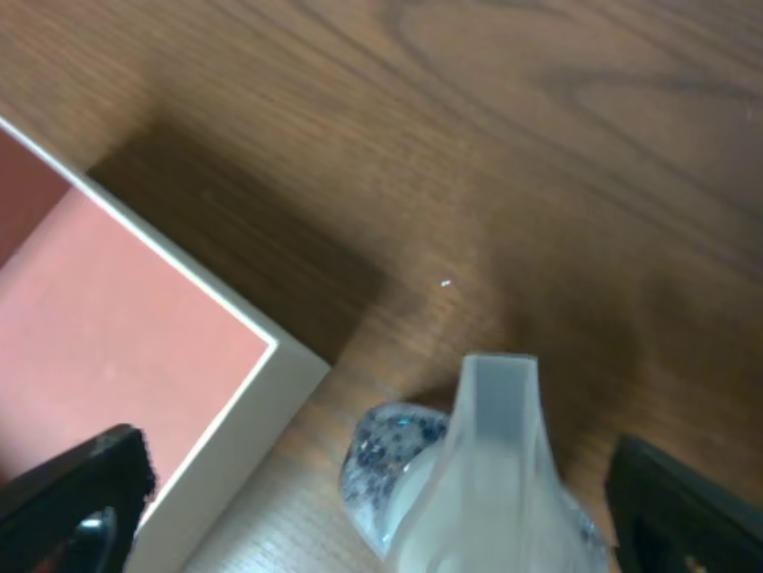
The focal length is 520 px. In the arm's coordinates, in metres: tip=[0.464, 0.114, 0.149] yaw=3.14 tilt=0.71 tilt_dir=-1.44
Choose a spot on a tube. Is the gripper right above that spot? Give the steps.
Tube: pixel (495, 446)
Where the gripper would land: (391, 459)
Offset right in the picture ≈ 0.022 m
Offset up in the picture ≈ 0.005 m
Picture right, in the arm's axes = (cos(yaw), sin(yaw)) = (cos(3.14), sin(3.14)) = (-1.000, 0.002)
Picture up, in the arm's axes = (-sin(yaw), cos(yaw)) = (-0.002, -1.000)
Move = offset right × picture right + offset up × picture up = 0.022 × (-1.000, 0.002) + 0.005 × (-0.002, -1.000) = (-0.022, -0.005) m
Target = tip + move = (0.464, 0.114) + (-0.022, -0.005) = (0.442, 0.109) m
Distance to move = √((-0.022)² + (-0.005)²) = 0.023 m
Lined up (within 0.02 m)? 0.023 ≥ 0.02, so no
